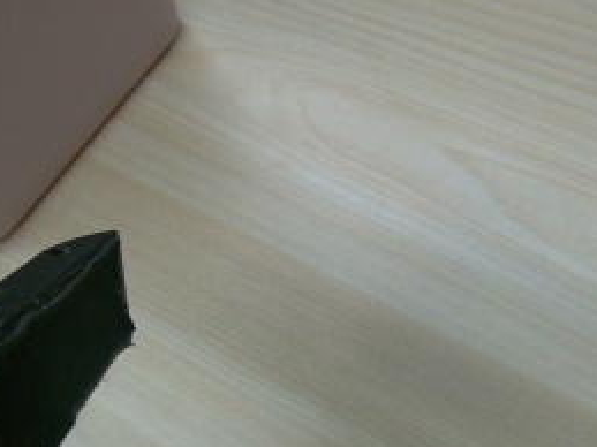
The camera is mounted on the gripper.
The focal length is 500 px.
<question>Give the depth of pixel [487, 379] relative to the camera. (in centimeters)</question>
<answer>approximately 17.0 centimeters</answer>
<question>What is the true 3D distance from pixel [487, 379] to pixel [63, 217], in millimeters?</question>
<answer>approximately 180 millimeters</answer>
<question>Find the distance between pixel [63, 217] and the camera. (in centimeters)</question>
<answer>approximately 21.7 centimeters</answer>
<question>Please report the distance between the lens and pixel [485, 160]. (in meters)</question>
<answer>approximately 0.199 meters</answer>
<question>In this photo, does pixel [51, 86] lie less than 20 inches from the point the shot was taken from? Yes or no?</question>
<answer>yes</answer>
